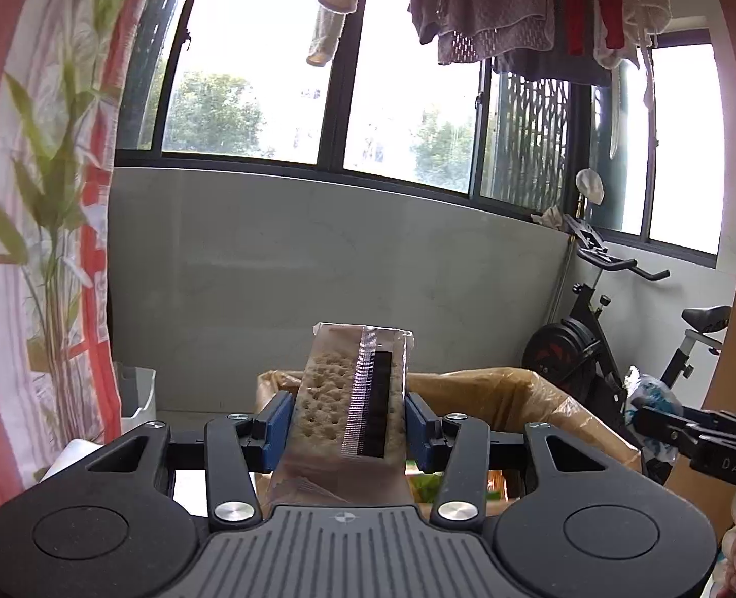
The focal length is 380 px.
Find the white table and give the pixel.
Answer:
[79,454]

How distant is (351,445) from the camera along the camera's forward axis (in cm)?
12.3

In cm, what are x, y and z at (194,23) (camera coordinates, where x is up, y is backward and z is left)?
(118.4, -116.3, 71.2)

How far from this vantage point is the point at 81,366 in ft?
1.747

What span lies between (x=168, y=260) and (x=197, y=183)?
1.010ft

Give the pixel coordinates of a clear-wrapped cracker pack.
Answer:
(353, 403)

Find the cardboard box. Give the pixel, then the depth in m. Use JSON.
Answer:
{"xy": [499, 388], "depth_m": 0.405}

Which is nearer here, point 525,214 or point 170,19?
point 170,19

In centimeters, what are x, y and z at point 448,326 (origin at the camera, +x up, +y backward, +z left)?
(-12.9, -178.5, -38.4)

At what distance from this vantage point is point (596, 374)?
1.453m

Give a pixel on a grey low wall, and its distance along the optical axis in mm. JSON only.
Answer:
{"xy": [353, 261], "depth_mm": 1542}

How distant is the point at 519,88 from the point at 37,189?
2311 mm

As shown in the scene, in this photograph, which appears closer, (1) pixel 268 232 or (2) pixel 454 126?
(1) pixel 268 232

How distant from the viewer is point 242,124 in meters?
1.383

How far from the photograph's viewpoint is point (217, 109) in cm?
132.7

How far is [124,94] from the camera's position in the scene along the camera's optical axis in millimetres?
1188

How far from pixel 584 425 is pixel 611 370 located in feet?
4.409

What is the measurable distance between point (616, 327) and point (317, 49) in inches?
70.74

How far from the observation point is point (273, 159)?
1.466 m

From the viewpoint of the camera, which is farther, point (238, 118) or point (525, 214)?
point (525, 214)

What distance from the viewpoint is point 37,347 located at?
394 millimetres
